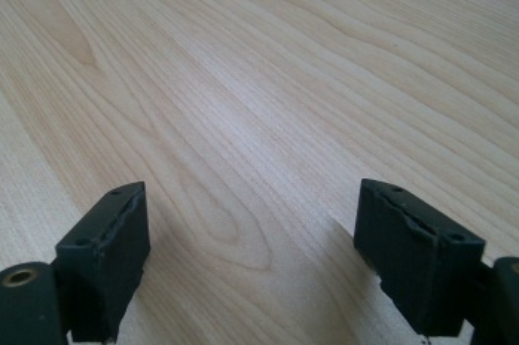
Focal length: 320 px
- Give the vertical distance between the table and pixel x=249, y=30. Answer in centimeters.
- 0.0 centimeters.
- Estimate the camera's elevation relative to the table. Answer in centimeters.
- 10.3 centimeters.
